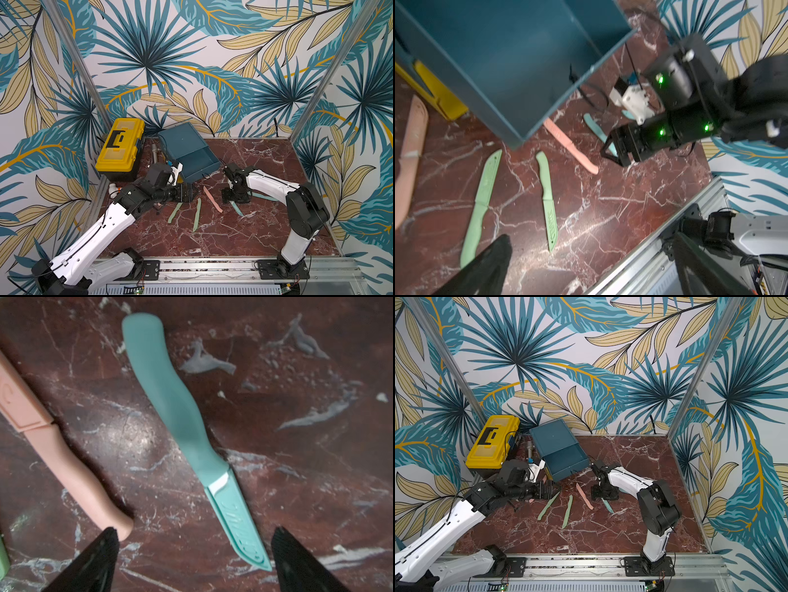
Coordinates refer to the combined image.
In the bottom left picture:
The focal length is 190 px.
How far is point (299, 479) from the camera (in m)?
0.112
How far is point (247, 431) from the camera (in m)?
0.102
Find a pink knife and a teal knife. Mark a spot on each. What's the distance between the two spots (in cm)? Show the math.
Pink knife: pixel (39, 425), depth: about 10.5 cm
Teal knife: pixel (179, 414), depth: about 9.4 cm
Difference across the image: about 7.8 cm
Depth difference = 10.5 - 9.4 = 1.1 cm
Straight-line distance = sqrt(difference across the image^2 + depth difference^2) = sqrt(7.8^2 + 1.1^2) = 7.9 cm
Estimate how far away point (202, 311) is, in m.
0.082
